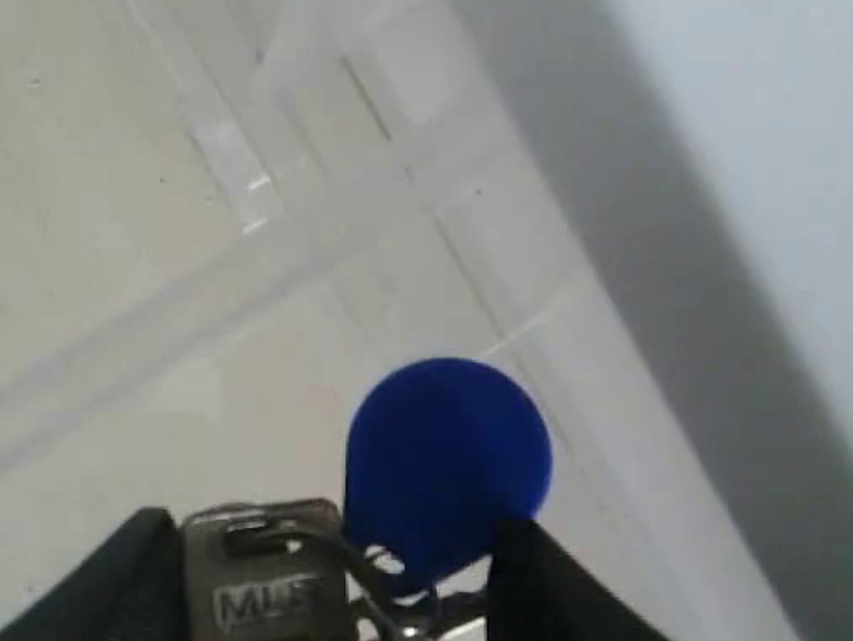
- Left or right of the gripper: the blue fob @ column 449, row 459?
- To center on the blue fob @ column 449, row 459, the arm must translate right.
